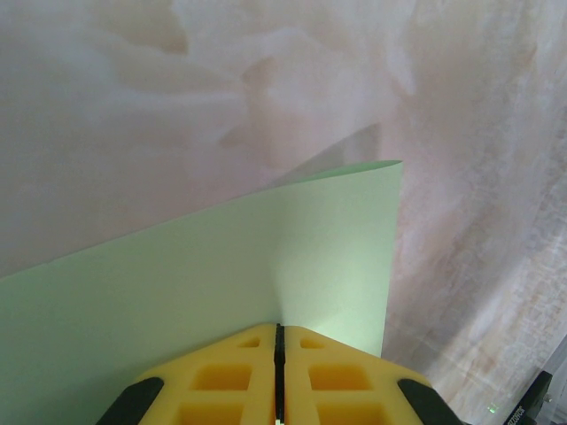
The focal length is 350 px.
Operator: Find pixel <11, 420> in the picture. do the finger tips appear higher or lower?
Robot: The finger tips are higher in the picture.
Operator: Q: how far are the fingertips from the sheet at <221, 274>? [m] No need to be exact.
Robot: It measures 0.03 m.
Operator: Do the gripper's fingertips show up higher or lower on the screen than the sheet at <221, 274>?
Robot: In the picture, the gripper's fingertips appear lower than the sheet at <221, 274>.
